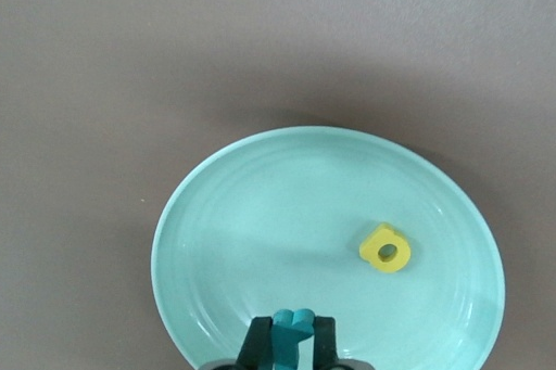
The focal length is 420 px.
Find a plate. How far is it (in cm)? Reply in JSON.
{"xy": [261, 232], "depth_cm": 25.0}
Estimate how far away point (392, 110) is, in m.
0.220
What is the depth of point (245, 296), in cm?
26.7
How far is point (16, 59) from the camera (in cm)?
23.8
